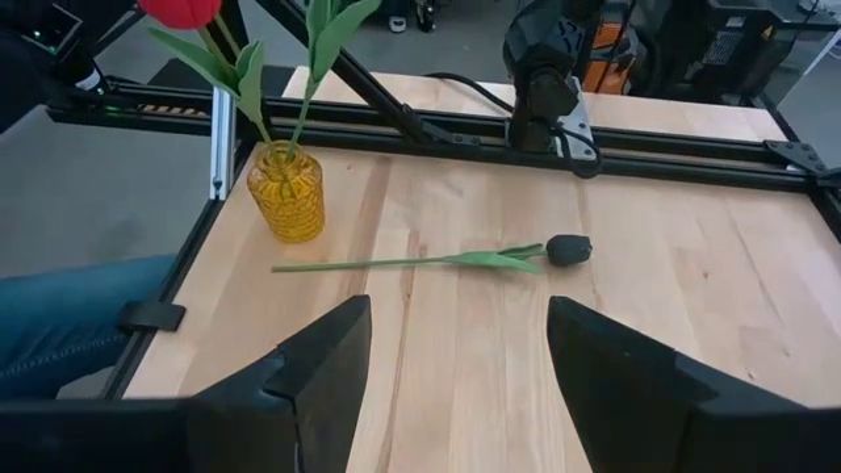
Is the yellow vase near (x=284, y=179) under 20 cm across? Write 1 for yes and 0 for no.
Answer: 1
Does the green leaf near (x=200, y=59) lie closer to the camera than the yellow vase near (x=284, y=179), or farther from it?
Answer: closer
Tell me the move, in the camera's own directions (left/right, up/down, forward/back), that brings the stem near (x=325, y=267) to where the yellow vase near (x=284, y=179) is. Answer in centimeters. Round it. Positive means right and down and forward.
Answer: (-3, -9, -3)
Judging by depth from the camera, is the red flower near (x=191, y=20) closer or farther than the stem near (x=325, y=267)?
Answer: closer
With the gripper camera fixed, should the green leaf near (x=200, y=59) be shifted right or left to centre it horizontally?
Answer: right
Moving the red flower near (x=191, y=20) toward the yellow vase near (x=284, y=179): up or down, as seen in the picture?
Answer: down
Direction in the image for moving the yellow vase near (x=284, y=179) to the green leaf near (x=200, y=59)? Answer up or down.
Answer: up
Should the red flower near (x=191, y=20) go left or right if it is to be horizontally centred in this photo?
Answer: right
